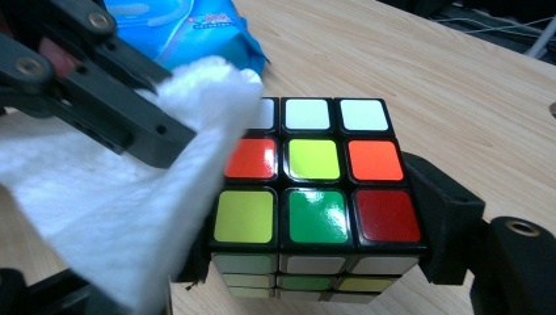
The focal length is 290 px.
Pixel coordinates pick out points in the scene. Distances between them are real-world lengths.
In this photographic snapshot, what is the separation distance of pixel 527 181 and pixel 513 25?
1.889 meters

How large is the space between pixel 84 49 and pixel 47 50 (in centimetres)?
1.5

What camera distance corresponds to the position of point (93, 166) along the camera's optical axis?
91mm

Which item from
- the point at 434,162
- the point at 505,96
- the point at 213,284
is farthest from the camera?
the point at 505,96

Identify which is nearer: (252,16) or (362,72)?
(362,72)

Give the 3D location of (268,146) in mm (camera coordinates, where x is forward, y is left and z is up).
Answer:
(77, 2, 3)

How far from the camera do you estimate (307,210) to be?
65 millimetres

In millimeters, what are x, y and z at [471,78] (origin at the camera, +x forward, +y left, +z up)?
(317, -219, 90)

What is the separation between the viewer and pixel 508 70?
1.073 ft

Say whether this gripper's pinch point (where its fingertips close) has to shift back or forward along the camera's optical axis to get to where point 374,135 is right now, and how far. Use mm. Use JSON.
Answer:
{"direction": "back", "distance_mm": 34}

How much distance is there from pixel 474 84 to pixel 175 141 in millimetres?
343

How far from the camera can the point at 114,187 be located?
0.089 metres

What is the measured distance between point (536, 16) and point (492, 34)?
239 millimetres

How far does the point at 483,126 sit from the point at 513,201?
83mm

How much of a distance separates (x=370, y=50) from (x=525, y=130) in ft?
0.602

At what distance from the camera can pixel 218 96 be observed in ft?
0.297

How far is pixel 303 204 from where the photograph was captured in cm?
6.6

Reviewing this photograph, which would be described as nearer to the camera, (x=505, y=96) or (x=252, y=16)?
(x=505, y=96)

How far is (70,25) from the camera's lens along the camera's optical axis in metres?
0.087

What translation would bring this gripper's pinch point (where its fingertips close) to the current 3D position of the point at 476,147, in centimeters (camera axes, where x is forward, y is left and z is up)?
(13.7, -16.8, 1.8)

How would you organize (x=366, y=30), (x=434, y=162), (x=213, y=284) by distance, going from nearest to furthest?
(x=213, y=284) < (x=434, y=162) < (x=366, y=30)

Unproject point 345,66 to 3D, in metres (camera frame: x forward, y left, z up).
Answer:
(0.333, -0.081, 0.108)

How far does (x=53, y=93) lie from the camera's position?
78 mm

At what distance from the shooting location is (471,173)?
0.231 m

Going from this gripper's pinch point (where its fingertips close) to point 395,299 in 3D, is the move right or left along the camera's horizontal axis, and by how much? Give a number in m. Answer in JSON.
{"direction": "right", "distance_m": 0.063}

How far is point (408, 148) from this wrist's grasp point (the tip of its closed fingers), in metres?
0.174

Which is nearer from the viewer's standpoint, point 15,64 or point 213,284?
point 15,64
